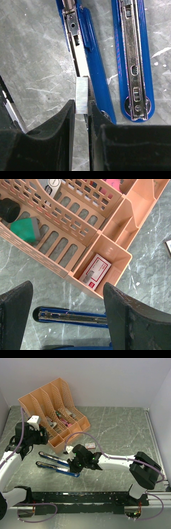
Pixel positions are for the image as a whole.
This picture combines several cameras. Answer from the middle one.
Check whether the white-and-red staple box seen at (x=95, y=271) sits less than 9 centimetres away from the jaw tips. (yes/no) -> No.
